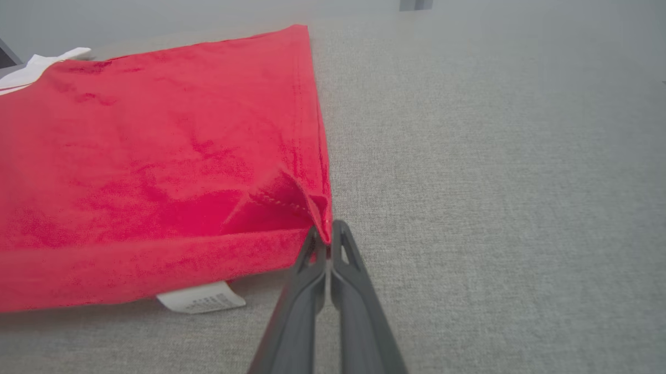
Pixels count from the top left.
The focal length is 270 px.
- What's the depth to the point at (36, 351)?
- 11.6 centimeters or so.
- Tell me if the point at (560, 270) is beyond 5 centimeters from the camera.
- yes
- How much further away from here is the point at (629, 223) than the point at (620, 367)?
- The point at (629, 223) is farther by 3.8 centimeters.
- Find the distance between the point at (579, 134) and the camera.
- I'd say 17.7 centimeters.
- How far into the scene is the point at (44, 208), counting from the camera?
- I'd estimate 15.8 centimeters.
